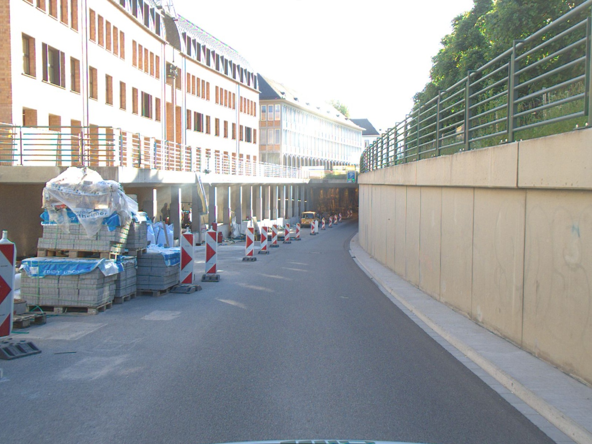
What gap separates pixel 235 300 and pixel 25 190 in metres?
14.1

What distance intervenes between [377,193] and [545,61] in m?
16.1

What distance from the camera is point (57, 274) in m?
9.33

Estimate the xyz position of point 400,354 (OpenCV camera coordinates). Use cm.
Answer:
(122, 147, 697)

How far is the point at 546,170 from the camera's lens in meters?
6.05

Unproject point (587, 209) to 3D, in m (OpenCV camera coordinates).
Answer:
(2.64, -0.10, 5.41)

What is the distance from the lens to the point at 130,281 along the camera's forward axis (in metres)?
10.9

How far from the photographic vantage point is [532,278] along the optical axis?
21.7 ft

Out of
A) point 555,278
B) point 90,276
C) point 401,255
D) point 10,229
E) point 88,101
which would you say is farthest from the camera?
point 88,101

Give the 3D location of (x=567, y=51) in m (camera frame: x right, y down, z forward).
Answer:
(2.70, -1.62, 5.94)

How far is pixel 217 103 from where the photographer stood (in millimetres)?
74098

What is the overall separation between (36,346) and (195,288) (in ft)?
19.2

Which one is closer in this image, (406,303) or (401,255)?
(406,303)

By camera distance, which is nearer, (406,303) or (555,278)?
(555,278)

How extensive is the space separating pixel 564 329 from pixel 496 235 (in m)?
2.19

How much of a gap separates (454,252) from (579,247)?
4.36 metres

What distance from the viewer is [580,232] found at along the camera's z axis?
5510mm

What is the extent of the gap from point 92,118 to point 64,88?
4.73m

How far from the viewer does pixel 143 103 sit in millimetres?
52616

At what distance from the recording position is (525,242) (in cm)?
685

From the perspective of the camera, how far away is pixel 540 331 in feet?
21.1

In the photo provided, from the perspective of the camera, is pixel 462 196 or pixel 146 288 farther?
pixel 146 288

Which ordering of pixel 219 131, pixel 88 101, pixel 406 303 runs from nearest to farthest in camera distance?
pixel 406 303
pixel 88 101
pixel 219 131
